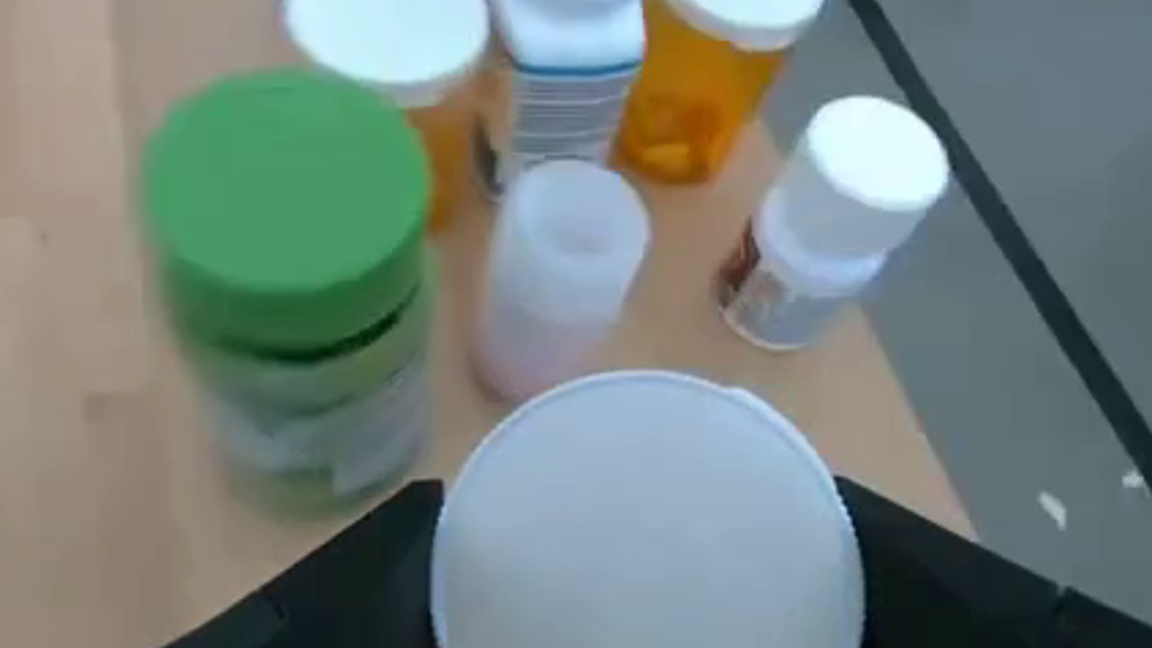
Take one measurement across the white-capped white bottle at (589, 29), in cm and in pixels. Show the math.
Physical span ~ 3.7 cm
Endpoints: (494, 29), (644, 29)
Apparent span = 644 - 494 = 150 px
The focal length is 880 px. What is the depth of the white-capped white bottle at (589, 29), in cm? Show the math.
Distance = focal length * physical span / apparent span = 880 * 3.7 / 150 = 21.7 cm
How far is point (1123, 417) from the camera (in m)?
1.502
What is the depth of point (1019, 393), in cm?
149.4
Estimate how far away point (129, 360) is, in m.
0.374
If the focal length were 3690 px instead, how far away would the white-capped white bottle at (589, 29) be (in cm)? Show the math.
Distance = focal length * physical span / apparent span = 3690 * 3.7 / 150 = 91.0 cm
